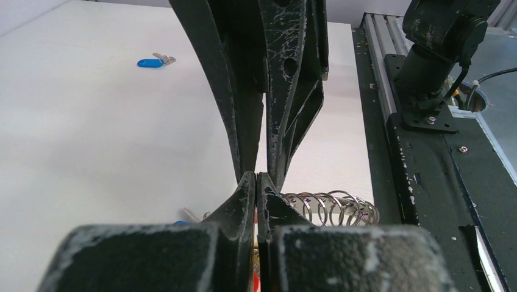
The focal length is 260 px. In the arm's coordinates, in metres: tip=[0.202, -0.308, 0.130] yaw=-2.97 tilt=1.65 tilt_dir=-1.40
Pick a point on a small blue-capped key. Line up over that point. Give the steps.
Small blue-capped key: at (147, 63)
Going straight down, the gripper lands at: (257, 260)
Offset right in the image ≈ -0.195 m
Offset up in the image ≈ 0.335 m
Image right, in the arm's axes = (cos(yaw), sin(yaw)) = (cos(-2.97), sin(-2.97)) = (-0.985, -0.171)
Image up, in the arm's axes = (-sin(yaw), cos(yaw)) = (0.171, -0.985)
Move = offset right × image right + offset up × image up = -0.195 × (-0.985, -0.171) + 0.335 × (0.171, -0.985) = (0.249, -0.297) m
Target = tip + move = (0.202, -0.308) + (0.249, -0.297) = (0.451, -0.605) m
Distance to move = √(0.249² + (-0.297)²) = 0.388 m
Lined up already (within 0.02 m)? 0.388 ≥ 0.02, so no
